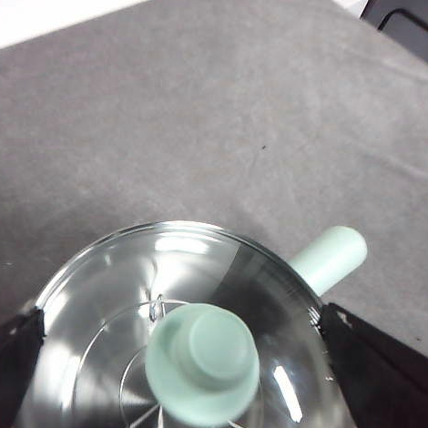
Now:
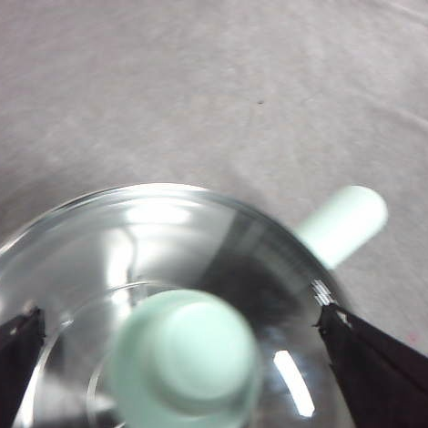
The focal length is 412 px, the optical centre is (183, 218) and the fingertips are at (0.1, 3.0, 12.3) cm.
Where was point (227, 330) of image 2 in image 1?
[238, 331]
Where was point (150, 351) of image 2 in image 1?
[182, 344]
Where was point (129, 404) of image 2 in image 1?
[165, 384]
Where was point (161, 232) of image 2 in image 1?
[180, 259]
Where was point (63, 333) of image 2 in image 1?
[100, 337]
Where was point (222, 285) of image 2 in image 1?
[229, 302]
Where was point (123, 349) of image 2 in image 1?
[159, 343]
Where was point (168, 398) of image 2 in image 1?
[194, 379]
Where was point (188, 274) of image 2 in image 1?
[201, 294]
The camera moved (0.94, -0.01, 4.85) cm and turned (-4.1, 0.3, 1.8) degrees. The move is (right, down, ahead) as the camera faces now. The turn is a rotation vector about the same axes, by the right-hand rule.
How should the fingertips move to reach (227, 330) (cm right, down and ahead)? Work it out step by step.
Match in image 1: (238, 331)
Lens distortion: small
With the camera's turn undone = (238, 331) rotated by (4.1, -0.3, -1.8) degrees = (238, 298)
Parallax in y = 298 − 330 = -32 px
Pixels from centre = 298 − 218 = 80 px
Depth = (focal length × move down − pixels from centre × move ahead) / parallax = (412 × (-0.01) − 80 × 4.85) / (-32) = (-4.12 − 388) / (-32) = -392.12 / (-32) = 12.3 cm
Right of the camera = (x − centre x) × depth / focal length = (227 − 183) × 12.3 / 412 = 1.3 cm
Down from the camera = (y − centre y) × depth / focal length = (330 − 218) × 12.3 / 412 = 3.3 cm
Offset = (right, down, depth) − fingertips = (1.3, 3.3, 12.3) − (0.1, 3.0, 12.3) = (1.2, 0.3, 0.0) cm
Is that point where the fingertips would close? yes
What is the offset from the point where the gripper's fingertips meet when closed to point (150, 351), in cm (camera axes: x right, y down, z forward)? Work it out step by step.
Match in image 1: (182, 344)
Lens distortion: small
With the camera's turn undone = (182, 344) rotated by (4.1, -0.3, -1.8) degrees = (183, 312)
Parallax in y = 312 − 351 = -39 px
Pixels from centre = 312 − 218 = 94 px
Depth = (focal length × move down − pixels from centre × move ahead) / parallax = (412 × (-0.01) − 94 × 4.85) / (-39) = (-4.12 − 455.9) / (-39) = -460.02 / (-39) = 11.8 cm
Right of the camera = (x − centre x) × depth / focal length = (150 − 183) × 11.8 / 412 = -0.9 cm
Down from the camera = (y − centre y) × depth / focal length = (351 − 218) × 11.8 / 412 = 3.8 cm
Offset = (right, down, depth) − fingertips = (-0.9, 3.8, 11.8) − (0.1, 3.0, 12.3) = (-1.0, 0.8, -0.5) cm
Is that point where the fingertips would close? yes
